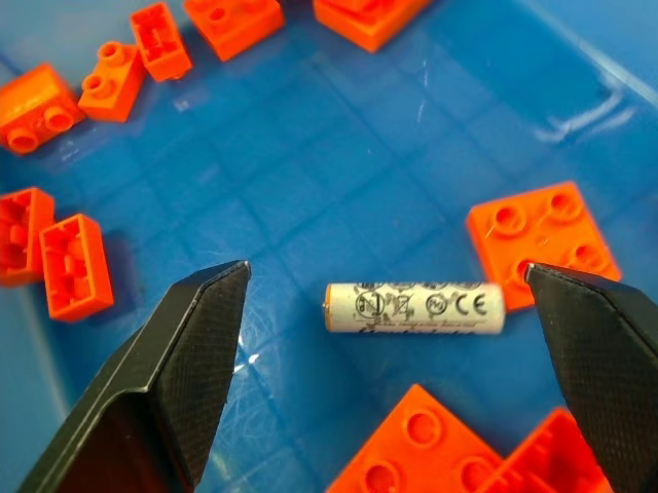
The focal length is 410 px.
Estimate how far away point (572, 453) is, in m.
0.088
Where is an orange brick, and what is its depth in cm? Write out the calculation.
Position in the image: (543, 242)
Edge pixels: (480, 262), (597, 227)
Size in the image = √((597 - 480)² + (262 - 227)²) = 122 px
True size ≈ 3.3 cm
Distance from the camera = focal length · true size / size in the image = 410 · 3.3 / 122 = 11.1 cm
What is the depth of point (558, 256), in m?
0.112
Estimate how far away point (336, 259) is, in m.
0.128
